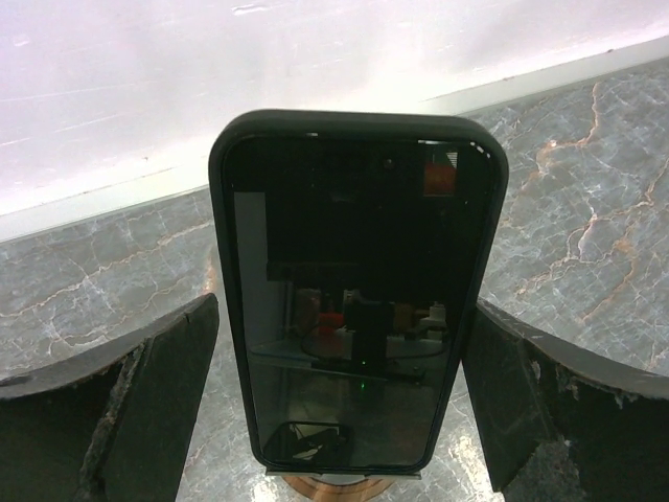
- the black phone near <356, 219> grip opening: 73 mm
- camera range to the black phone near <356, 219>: 105 mm
